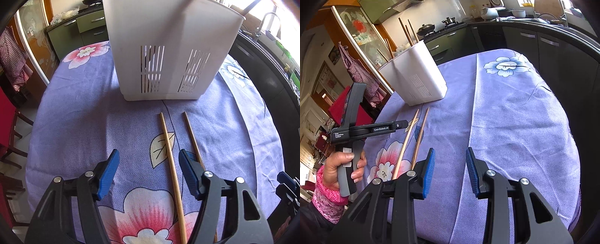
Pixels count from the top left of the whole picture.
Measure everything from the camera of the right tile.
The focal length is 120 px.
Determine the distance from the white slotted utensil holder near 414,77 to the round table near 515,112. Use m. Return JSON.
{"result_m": 0.235}
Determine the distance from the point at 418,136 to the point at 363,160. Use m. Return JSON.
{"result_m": 0.136}
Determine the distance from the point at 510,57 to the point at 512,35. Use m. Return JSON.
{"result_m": 0.576}
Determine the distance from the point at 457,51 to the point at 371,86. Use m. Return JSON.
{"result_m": 1.321}
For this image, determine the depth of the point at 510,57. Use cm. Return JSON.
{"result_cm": 30.3}
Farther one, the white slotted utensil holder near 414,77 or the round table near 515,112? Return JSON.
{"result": "white slotted utensil holder"}
